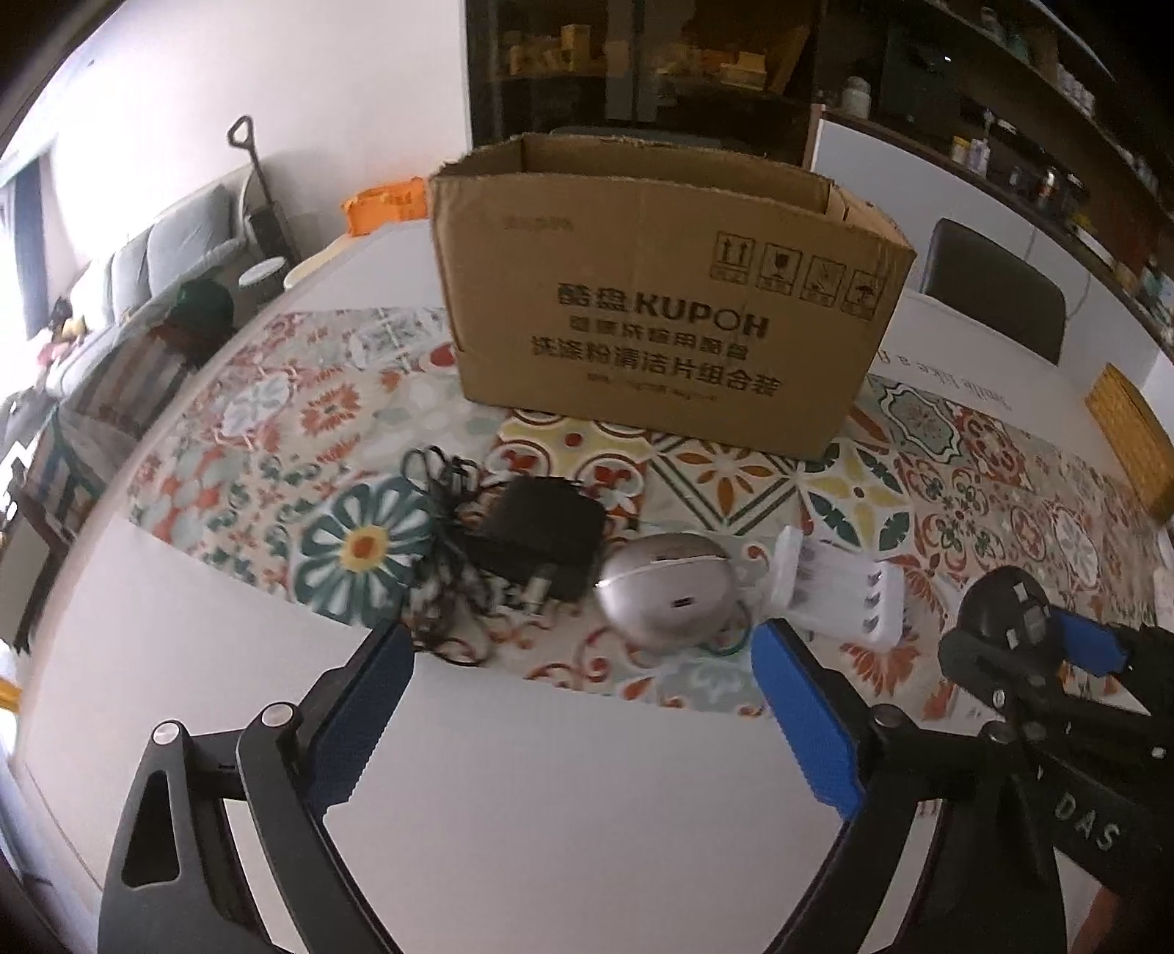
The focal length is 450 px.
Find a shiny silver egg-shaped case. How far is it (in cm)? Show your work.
Pixel: (668, 591)
Edges: (658, 534), (679, 650)
Apparent span = √((679 - 658)² + (650 - 534)²) = 118 px
Real span ≈ 5.0 cm
Distance = focal length × real span / apparent span = 450 × 5.0 / 118 = 19.1 cm
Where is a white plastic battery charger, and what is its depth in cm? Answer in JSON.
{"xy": [844, 588], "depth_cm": 19.2}
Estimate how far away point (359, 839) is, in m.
0.13
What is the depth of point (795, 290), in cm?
17.3
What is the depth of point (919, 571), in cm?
20.9
